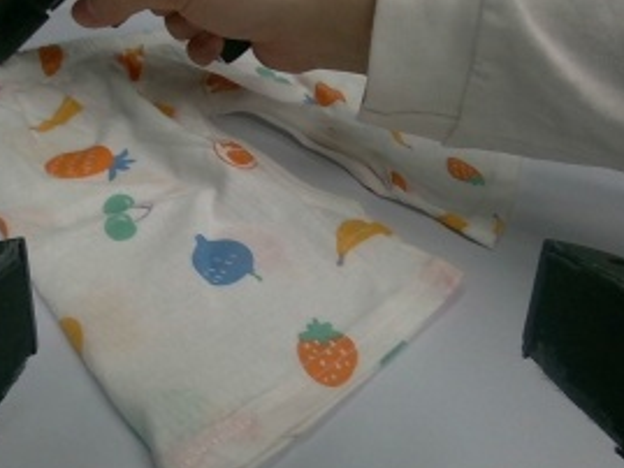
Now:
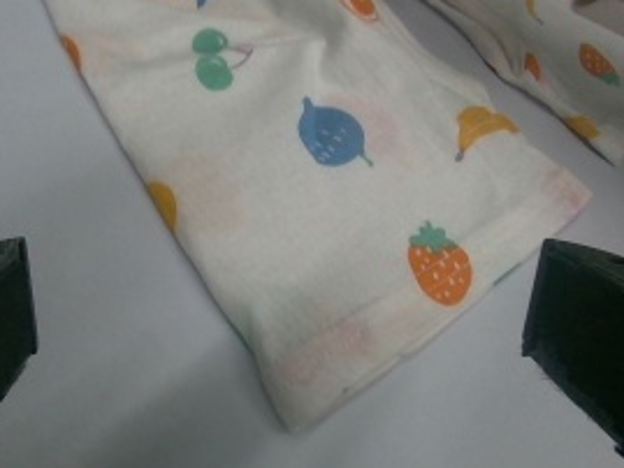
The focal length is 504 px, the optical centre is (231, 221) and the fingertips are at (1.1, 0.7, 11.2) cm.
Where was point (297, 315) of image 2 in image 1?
[190, 412]
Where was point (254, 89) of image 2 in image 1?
[154, 234]
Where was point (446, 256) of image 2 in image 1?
[332, 344]
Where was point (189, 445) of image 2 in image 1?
out of view
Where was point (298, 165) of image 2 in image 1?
[193, 289]
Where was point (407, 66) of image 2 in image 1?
[285, 197]
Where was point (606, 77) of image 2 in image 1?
[472, 180]
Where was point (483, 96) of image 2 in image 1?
[358, 210]
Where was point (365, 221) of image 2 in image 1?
[255, 325]
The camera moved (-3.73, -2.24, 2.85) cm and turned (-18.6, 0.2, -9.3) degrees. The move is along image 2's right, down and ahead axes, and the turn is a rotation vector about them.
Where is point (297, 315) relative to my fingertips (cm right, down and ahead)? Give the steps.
Match in image 1: (190, 412)
Lens distortion: small
Without the rotation = (190, 412) rotated by (18.6, -0.2, 9.3) degrees = (175, 232)
Disparity in x = 175 − 297 = -122 px
Pixels from centre = 175 − 231 = -56 px
Depth = (focal length × move right − pixels from centre × move ahead) ÷ disparity = (504 × (-3.73) − (-56) × 2.85) ÷ (-122) = (-1879.92 − (-159.6)) ÷ (-122) = -1720.32 ÷ (-122) = 14.1 cm
Right of the camera = (x − centre x) × depth ÷ focal length = (297 − 231) × 14.1 ÷ 504 = 1.8 cm
Down from the camera = (y − centre y) × depth ÷ focal length = (315 − 221) × 14.1 ÷ 504 = 2.6 cm
Offset = (right, down, depth) − fingertips = (1.8, 2.6, 14.1) − (1.1, 0.7, 11.2) = (0.7, 1.9, 2.9) cm
Between the fingers? no
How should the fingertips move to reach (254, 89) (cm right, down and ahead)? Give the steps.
Match in image 1: (154, 234)
Lens distortion: small
Without the rotation = (154, 234) rotated by (18.6, -0.2, 9.3) degrees = (161, 53)
Disparity in x = 161 − 254 = -93 px
Pixels from centre = 161 − 231 = -70 px
Depth = (focal length × move right − pixels from centre × move ahead) ÷ disparity = (504 × (-3.73) − (-70) × 2.85) ÷ (-93) = (-1879.92 − (-199.5)) ÷ (-93) = -1680.42 ÷ (-93) = 18.1 cm
Right of the camera = (x − centre x) × depth ÷ focal length = (254 − 231) × 18.1 ÷ 504 = 0.8 cm
Down from the camera = (y − centre y) × depth ÷ focal length = (89 − 221) × 18.1 ÷ 504 = -4.7 cm
Offset = (right, down, depth) − fingertips = (0.8, -4.7, 18.1) − (1.1, 0.7, 11.2) = (-0.3, -5.4, 6.9) cm
Between the fingers? no
